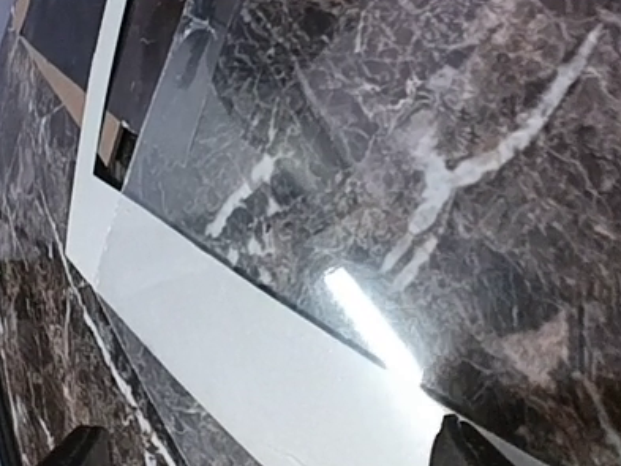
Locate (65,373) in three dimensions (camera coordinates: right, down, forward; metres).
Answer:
(-0.132, 0.080, 0.269)

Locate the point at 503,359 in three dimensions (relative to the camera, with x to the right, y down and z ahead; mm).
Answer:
(38, 26, 102)

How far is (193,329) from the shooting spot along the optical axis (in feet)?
0.59

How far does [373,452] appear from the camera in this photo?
0.405 ft

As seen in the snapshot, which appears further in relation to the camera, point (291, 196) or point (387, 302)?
point (291, 196)

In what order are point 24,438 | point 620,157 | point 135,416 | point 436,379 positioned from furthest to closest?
point 24,438
point 135,416
point 436,379
point 620,157

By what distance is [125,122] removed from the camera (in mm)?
218

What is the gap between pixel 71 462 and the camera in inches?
3.04

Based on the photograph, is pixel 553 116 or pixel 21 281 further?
pixel 21 281

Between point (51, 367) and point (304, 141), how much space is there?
0.23 m

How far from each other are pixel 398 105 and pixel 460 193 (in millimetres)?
26

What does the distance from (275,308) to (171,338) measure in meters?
0.06

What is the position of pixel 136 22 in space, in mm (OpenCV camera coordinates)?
(-74, -90, 212)

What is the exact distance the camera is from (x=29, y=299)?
0.32 meters

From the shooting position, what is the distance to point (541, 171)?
0.10m

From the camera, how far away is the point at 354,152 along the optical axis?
0.428 feet

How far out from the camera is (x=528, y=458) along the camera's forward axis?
96mm

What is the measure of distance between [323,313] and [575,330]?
0.07 metres

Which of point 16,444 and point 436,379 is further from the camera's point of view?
point 16,444

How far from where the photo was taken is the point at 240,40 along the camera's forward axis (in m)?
0.17

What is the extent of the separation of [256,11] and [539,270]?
0.12 meters

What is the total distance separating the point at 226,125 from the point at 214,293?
54 mm

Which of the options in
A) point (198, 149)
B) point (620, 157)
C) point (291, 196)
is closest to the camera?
point (620, 157)
